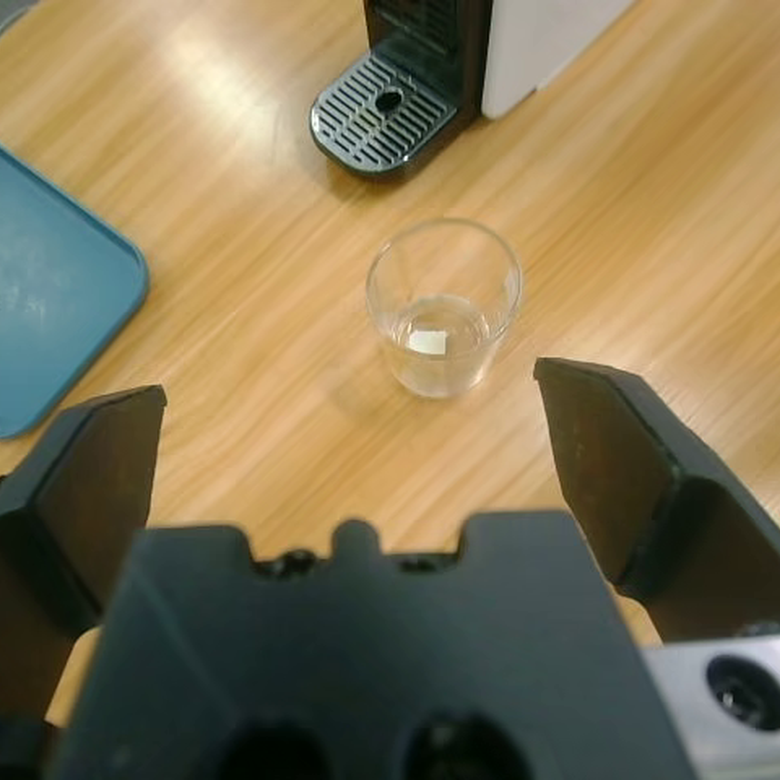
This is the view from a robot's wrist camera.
Tell me the distance from the viewpoint to the metal drip tray. around 0.318 meters
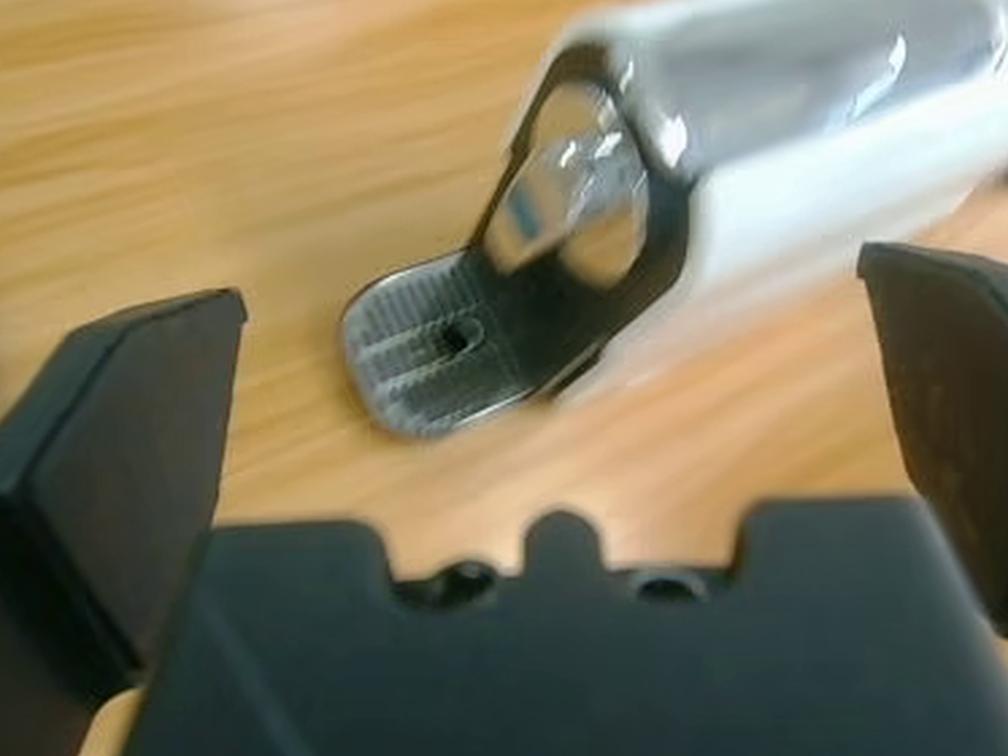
Tell me the distance from the viewpoint to the metal drip tray. around 0.391 meters
